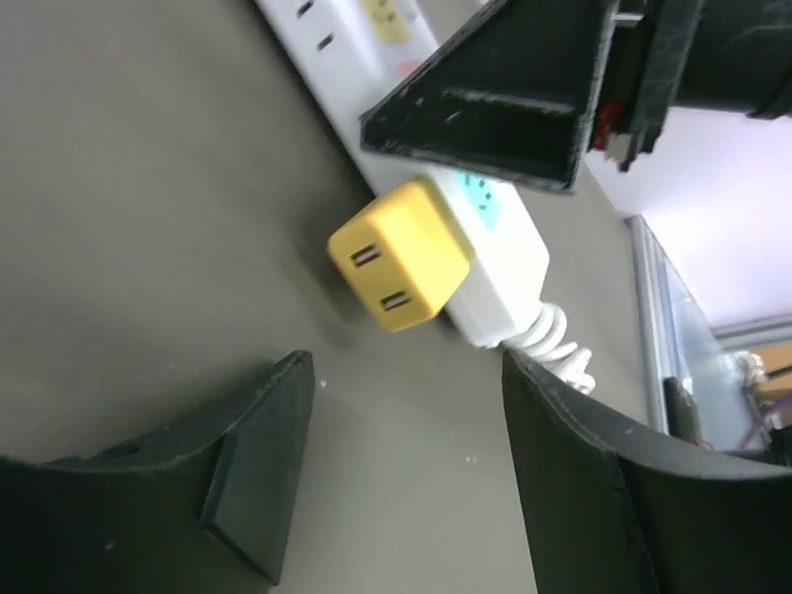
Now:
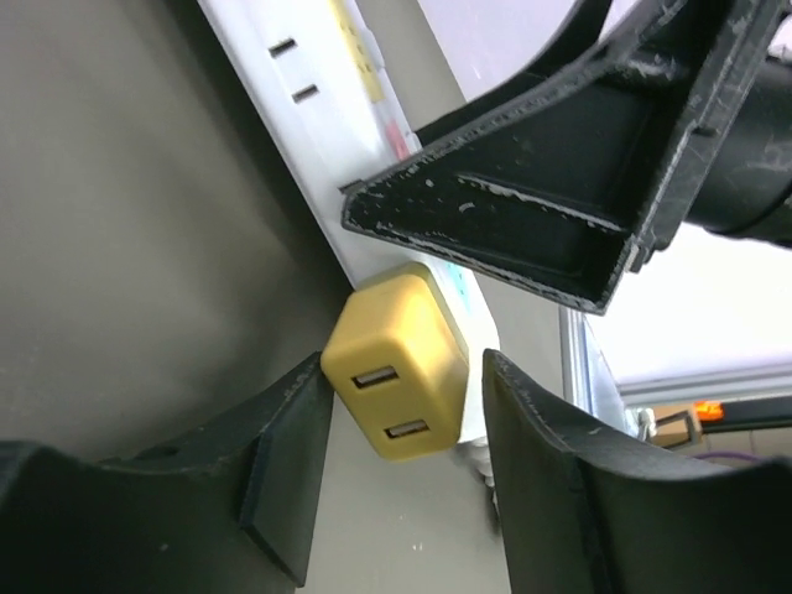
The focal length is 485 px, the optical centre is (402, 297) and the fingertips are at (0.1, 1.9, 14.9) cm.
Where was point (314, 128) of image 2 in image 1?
[333, 70]
